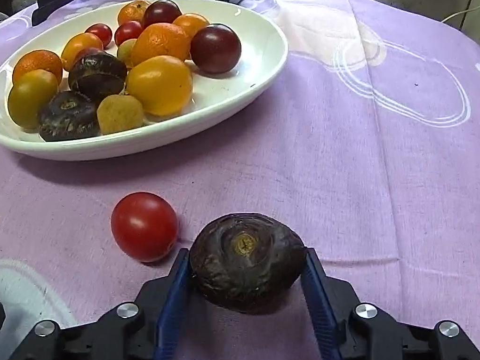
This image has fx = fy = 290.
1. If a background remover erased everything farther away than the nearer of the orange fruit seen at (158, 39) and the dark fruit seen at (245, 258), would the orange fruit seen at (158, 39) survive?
No.
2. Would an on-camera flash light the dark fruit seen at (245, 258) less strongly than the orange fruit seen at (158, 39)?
No.
